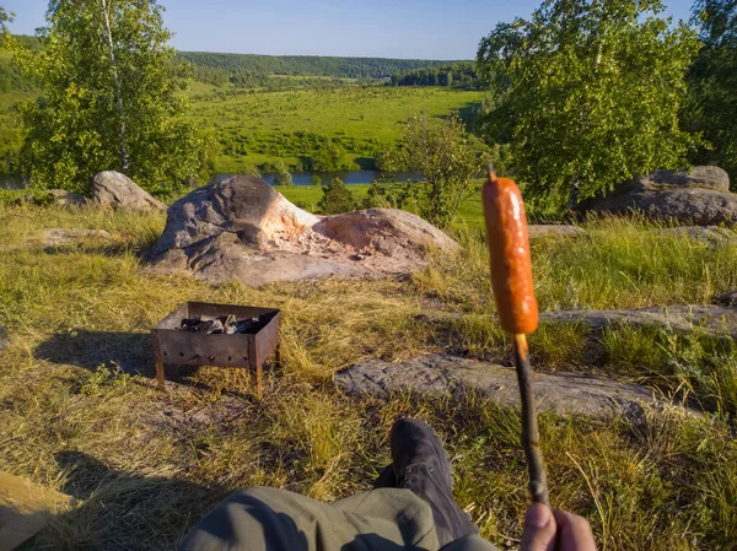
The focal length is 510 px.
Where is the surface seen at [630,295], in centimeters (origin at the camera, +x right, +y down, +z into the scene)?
(260, 19, 508)

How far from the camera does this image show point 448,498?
8.02 ft

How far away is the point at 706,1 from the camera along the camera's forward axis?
18.8 meters

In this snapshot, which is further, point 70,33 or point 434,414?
point 70,33

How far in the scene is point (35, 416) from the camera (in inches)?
140

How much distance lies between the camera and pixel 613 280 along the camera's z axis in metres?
5.53

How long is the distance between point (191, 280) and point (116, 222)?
5.34m

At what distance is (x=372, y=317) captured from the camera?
4.99 metres

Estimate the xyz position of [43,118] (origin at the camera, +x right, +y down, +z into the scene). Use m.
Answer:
(-11.08, -5.36, 17.48)

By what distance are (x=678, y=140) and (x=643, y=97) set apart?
2.44 meters

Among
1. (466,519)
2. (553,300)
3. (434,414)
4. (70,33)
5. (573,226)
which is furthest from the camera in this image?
(70,33)

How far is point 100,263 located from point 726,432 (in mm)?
6668

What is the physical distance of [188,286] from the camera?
19.9 ft

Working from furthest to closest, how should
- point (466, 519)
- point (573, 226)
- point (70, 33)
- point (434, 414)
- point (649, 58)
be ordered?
point (70, 33)
point (649, 58)
point (573, 226)
point (434, 414)
point (466, 519)

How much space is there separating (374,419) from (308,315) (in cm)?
188

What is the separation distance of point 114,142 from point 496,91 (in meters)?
13.2

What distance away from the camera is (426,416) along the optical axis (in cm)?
334

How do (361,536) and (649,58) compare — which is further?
(649,58)

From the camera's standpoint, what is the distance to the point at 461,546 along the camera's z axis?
5.08 feet

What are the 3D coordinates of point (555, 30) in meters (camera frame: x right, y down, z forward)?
(5.33, -6.99, 14.59)

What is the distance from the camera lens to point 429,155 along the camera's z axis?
14.7 metres

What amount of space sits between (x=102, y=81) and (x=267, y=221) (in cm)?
1356

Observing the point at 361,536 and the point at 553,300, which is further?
the point at 553,300
